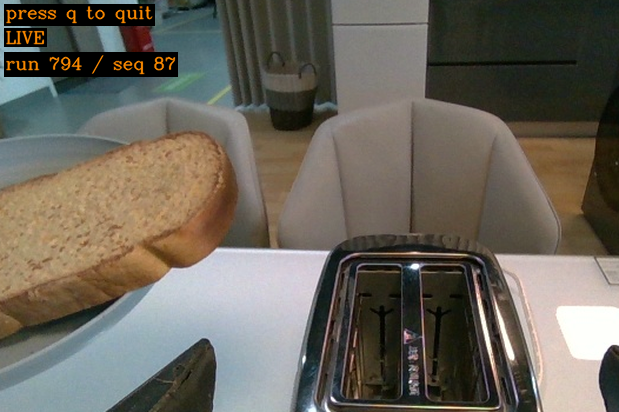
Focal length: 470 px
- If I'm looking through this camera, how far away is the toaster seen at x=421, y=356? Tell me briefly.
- Close to 30.0 cm.
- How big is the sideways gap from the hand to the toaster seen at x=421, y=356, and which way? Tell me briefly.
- Close to 2.6 cm to the right.
